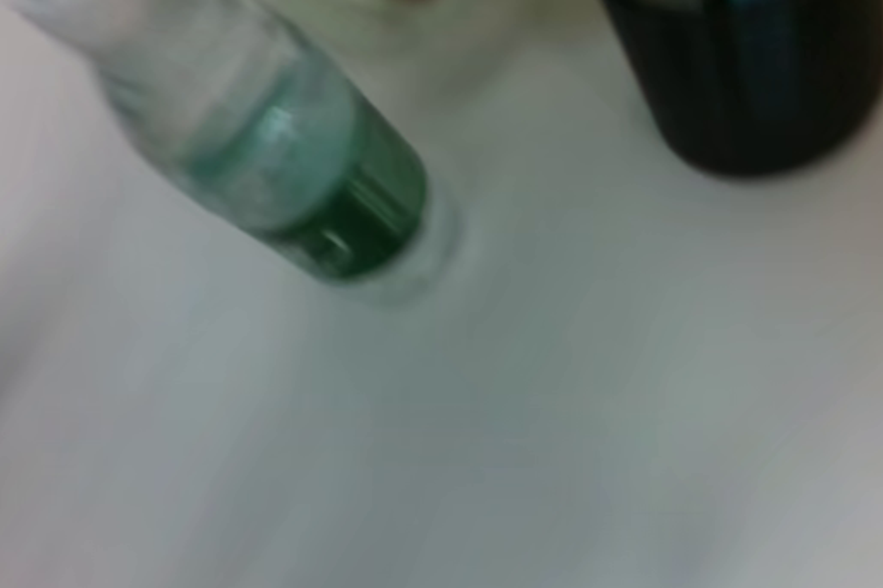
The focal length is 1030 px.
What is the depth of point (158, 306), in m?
0.431
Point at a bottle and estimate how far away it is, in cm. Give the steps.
Position in the image: (218, 91)
Opposite edges: (173, 181), (303, 36)
Size in the image = √((303 - 173)² + (181 - 36)²) = 195 px
True size ≈ 5.7 cm
Distance from the camera = focal length × true size / size in the image = 1030 × 5.7 / 195 = 30.1 cm
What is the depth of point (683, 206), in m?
0.359
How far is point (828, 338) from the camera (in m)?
0.329
